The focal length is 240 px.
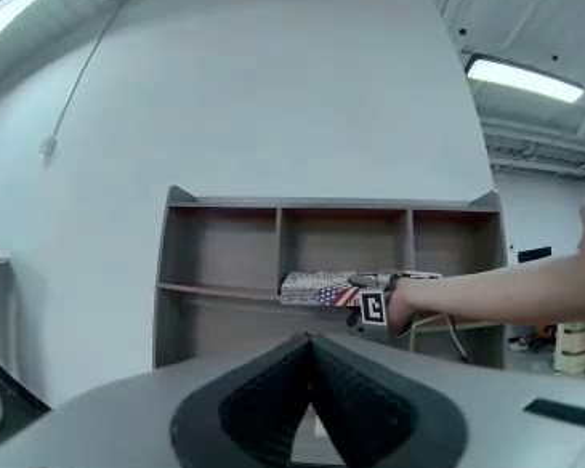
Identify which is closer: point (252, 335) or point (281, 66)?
point (252, 335)

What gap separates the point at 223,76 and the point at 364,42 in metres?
0.600

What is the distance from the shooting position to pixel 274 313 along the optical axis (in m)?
0.676

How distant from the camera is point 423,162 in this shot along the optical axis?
2.236 feet

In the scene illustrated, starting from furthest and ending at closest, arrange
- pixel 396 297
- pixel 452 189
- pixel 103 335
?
pixel 103 335 > pixel 452 189 > pixel 396 297

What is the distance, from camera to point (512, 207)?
275.0 centimetres

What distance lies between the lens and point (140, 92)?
0.921 metres

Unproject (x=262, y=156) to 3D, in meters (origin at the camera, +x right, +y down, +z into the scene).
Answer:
(-0.103, -0.256, 0.769)

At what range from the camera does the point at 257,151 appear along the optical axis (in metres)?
0.775

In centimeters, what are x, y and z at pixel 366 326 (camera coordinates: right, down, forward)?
(11.4, 14.7, 36.3)

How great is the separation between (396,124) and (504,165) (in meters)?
3.464

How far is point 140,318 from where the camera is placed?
75.8cm

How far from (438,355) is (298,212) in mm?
562

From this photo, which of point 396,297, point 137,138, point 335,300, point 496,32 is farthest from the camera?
point 496,32

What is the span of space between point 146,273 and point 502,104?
335.0 centimetres

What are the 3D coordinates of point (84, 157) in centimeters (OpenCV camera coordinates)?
(-98.5, -33.4, 91.2)

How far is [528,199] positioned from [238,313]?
169.34 inches

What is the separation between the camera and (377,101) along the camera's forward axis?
0.736 meters

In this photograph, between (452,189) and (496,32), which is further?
(496,32)

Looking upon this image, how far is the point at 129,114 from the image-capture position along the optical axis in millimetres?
906

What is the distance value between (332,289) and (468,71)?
1824 mm

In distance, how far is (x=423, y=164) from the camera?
0.681 m

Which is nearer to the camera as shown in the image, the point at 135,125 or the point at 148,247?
the point at 148,247
